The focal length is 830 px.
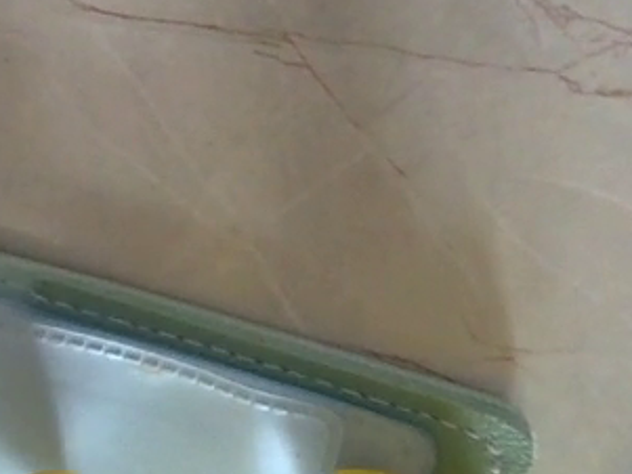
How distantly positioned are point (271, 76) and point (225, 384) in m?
0.03

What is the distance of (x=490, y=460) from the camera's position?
9.8cm

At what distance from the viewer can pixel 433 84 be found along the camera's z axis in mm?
86

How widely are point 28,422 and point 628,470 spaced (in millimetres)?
67

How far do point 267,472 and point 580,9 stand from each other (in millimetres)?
58

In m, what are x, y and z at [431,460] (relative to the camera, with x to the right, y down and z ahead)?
(0.013, 0.025, 0.096)

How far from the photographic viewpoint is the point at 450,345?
94 mm

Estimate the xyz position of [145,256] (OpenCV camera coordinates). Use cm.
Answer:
(-1.9, 0.2, 9.3)

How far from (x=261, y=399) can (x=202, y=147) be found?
2.8 cm

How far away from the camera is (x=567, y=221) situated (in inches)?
3.53

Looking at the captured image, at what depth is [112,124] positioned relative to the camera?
8.8 centimetres

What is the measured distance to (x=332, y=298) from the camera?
3.68 inches

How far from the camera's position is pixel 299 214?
9.1 cm

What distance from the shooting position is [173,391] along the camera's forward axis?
0.09 meters

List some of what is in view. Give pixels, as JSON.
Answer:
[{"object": "empty clear sleeve", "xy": [160, 435]}]
